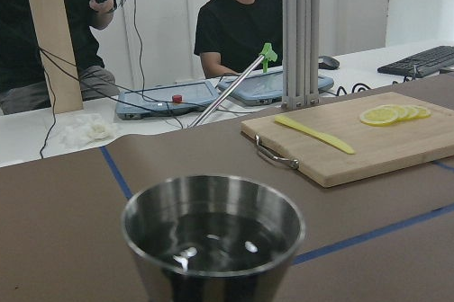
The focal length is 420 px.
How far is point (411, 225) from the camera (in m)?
0.442
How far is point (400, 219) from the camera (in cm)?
45.4
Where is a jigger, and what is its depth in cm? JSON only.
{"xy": [214, 241], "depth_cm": 13.2}
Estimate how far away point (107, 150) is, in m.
0.709
